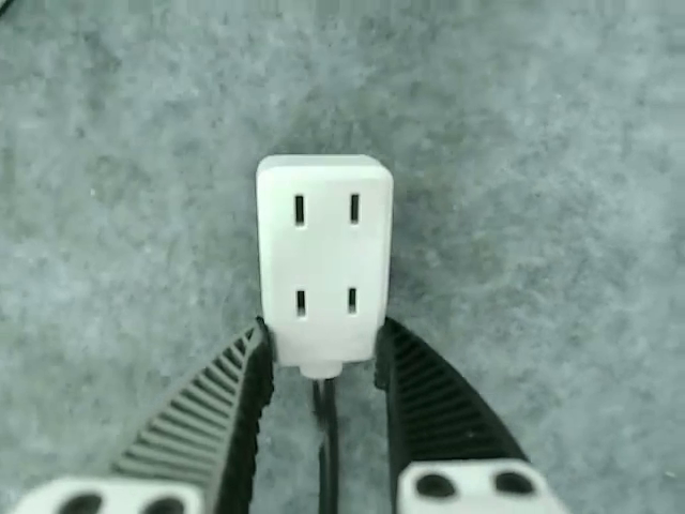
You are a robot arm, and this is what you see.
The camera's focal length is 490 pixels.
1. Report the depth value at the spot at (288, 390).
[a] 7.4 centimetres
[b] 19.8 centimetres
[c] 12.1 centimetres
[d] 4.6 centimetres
[c]
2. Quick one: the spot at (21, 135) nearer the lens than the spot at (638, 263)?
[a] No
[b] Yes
[b]
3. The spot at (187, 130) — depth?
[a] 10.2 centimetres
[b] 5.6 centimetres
[a]
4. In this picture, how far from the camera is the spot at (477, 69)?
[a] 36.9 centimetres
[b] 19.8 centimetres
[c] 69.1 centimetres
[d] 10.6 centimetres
[d]
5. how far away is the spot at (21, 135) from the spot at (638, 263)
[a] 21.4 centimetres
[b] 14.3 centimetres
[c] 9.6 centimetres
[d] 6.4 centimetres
[b]
